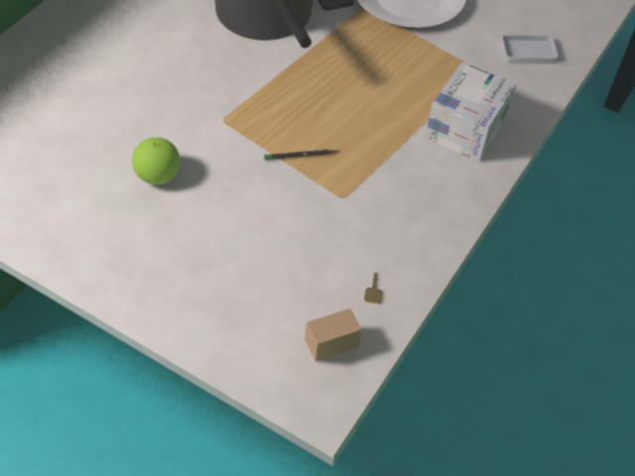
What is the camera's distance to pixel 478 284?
2505 millimetres

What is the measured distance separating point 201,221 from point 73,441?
2.549 feet

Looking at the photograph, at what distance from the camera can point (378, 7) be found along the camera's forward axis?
2017mm

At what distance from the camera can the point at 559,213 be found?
104.81 inches

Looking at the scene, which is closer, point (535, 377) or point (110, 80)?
point (110, 80)

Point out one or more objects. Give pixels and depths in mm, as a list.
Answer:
- tray [529, 49]: 1975 mm
- key [373, 293]: 1593 mm

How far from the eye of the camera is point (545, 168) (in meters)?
2.76

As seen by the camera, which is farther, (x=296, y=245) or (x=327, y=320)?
(x=296, y=245)

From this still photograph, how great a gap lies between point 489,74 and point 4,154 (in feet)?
2.85

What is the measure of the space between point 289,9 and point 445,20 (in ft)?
1.15

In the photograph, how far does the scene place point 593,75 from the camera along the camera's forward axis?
3.00 metres

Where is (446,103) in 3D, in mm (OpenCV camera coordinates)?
(227, -235, 1746)

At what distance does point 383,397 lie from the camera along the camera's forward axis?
2293 mm

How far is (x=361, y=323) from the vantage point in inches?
61.41

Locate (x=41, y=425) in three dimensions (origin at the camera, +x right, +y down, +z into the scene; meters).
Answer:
(-0.609, 0.414, 2.199)

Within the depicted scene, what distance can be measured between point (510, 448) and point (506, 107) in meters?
0.83

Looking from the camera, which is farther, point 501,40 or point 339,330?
point 501,40

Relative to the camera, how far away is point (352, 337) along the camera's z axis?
150.1cm
